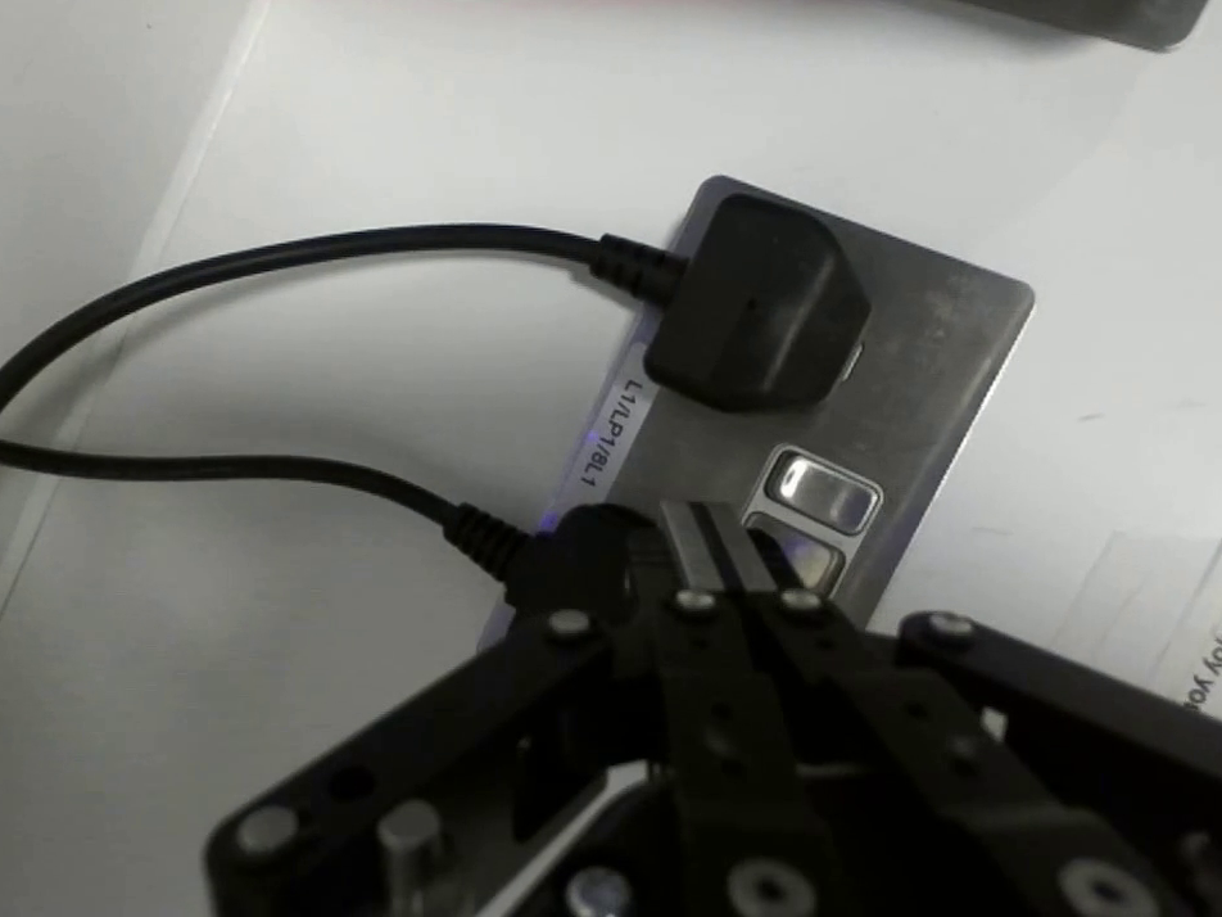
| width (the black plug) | 4.3 centimeters |
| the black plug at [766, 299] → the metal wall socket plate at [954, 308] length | 4.9 centimeters |
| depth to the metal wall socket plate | 21.0 centimeters |
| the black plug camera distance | 20.0 centimeters |
